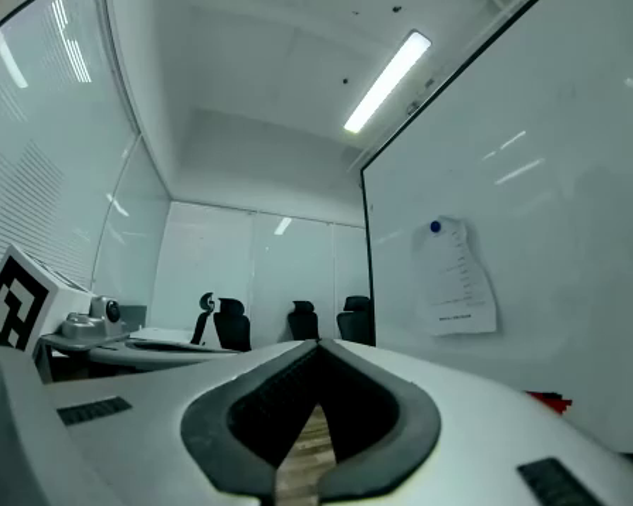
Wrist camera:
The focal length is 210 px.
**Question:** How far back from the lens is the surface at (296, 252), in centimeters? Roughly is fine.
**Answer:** 292 centimeters.

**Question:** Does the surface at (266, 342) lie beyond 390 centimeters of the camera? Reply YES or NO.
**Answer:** NO.

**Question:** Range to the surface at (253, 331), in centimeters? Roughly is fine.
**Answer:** 251 centimeters.

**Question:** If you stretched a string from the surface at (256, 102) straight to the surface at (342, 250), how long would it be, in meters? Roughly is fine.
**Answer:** 2.50 meters.

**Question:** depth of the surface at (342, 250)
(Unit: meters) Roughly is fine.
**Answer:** 3.17 meters.

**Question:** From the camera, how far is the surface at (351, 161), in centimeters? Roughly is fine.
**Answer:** 351 centimeters.

